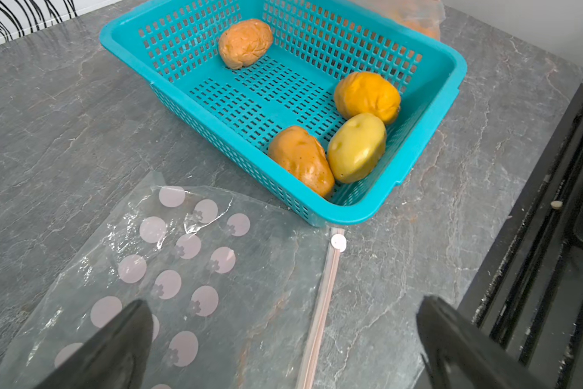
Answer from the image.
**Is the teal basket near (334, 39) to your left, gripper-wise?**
no

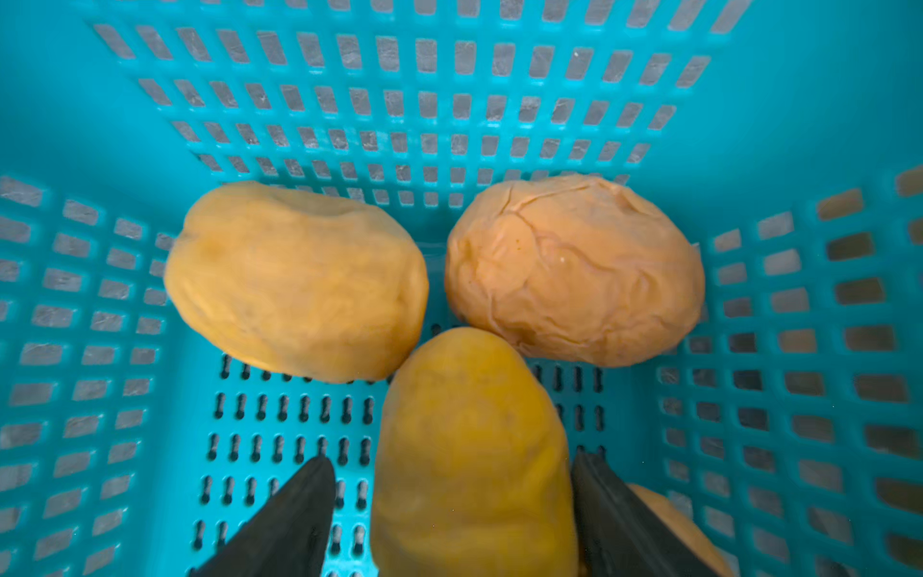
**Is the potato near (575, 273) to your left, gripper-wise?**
no

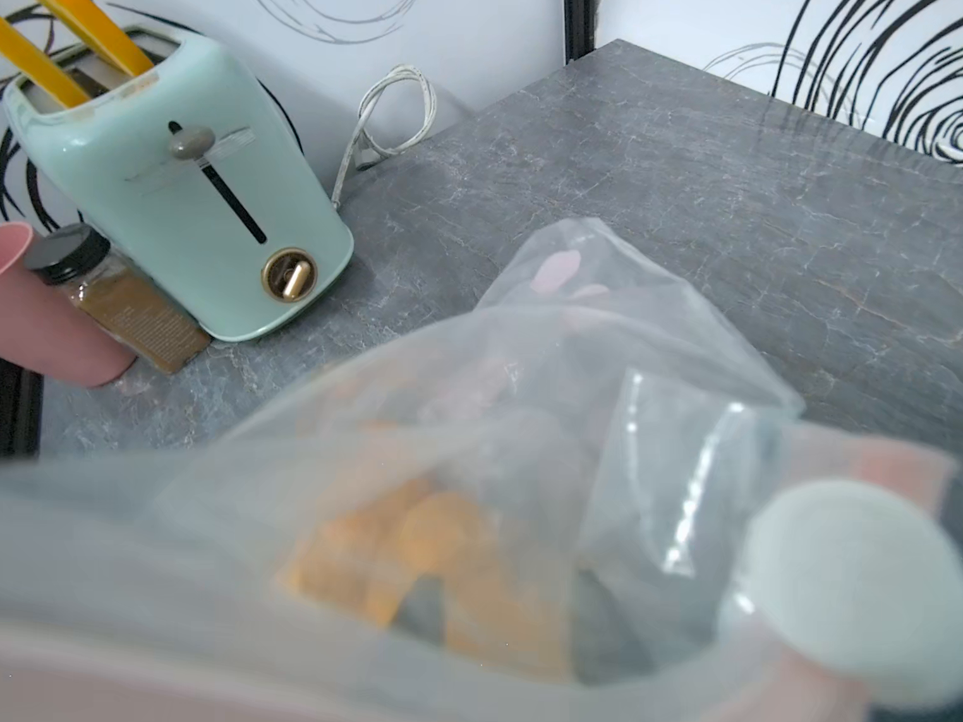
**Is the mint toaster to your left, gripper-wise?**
yes

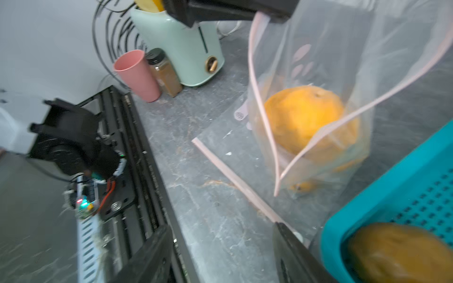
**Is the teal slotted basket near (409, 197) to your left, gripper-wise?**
no

